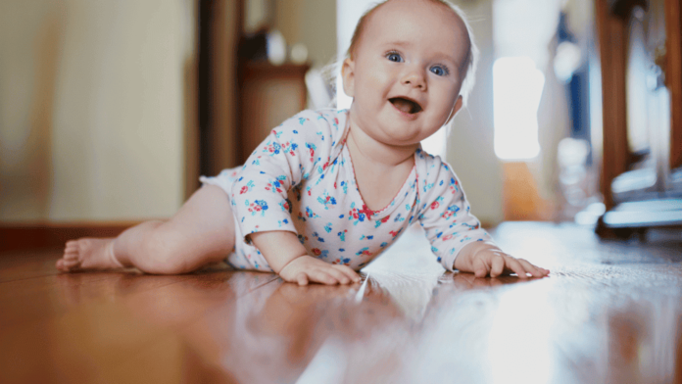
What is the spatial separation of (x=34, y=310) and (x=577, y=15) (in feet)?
16.2

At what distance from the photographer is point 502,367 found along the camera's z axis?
0.91ft

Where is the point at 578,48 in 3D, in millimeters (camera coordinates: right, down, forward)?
(2053, -1241, 4180)

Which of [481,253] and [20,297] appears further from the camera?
[481,253]

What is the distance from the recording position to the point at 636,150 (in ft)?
6.19

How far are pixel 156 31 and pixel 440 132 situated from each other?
286cm

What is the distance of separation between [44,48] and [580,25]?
4.21 meters

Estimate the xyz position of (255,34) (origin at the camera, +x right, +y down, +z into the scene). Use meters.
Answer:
(-0.48, -0.88, 2.70)

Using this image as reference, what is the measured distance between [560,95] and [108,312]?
208 inches

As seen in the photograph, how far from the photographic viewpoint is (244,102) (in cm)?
246

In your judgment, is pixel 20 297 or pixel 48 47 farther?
pixel 48 47

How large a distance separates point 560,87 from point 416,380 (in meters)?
5.24

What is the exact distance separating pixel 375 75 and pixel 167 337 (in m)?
0.50

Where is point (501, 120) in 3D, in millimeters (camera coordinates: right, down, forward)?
(1850, -820, 5586)

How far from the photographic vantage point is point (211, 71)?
2.30m

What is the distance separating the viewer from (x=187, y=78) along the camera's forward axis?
6.59 ft

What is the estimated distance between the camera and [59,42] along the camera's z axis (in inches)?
66.3

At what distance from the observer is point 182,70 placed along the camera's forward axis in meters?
1.98

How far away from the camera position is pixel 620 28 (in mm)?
1947

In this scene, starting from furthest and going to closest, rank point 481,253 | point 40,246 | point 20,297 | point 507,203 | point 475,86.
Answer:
point 507,203 → point 475,86 → point 40,246 → point 481,253 → point 20,297

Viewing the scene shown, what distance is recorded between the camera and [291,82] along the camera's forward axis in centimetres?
245

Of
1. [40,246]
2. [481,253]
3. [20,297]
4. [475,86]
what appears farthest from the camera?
[475,86]

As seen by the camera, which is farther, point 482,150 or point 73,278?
point 482,150
